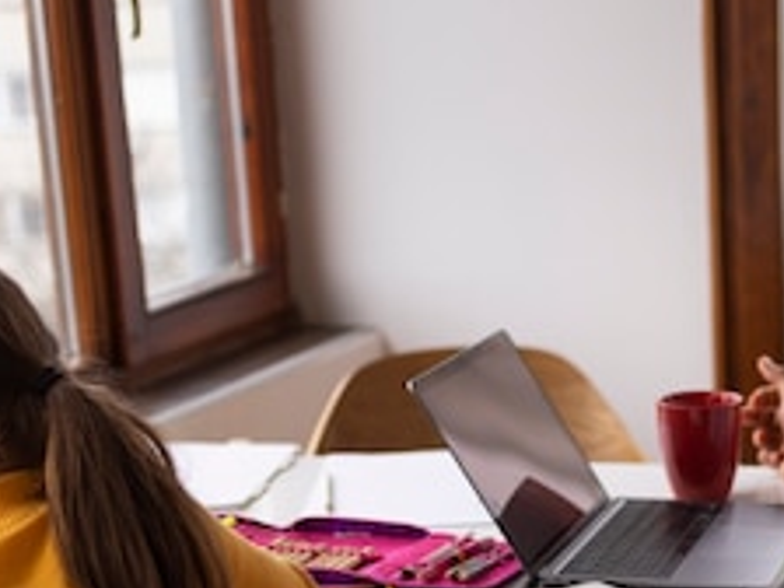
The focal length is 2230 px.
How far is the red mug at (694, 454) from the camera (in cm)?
227.0
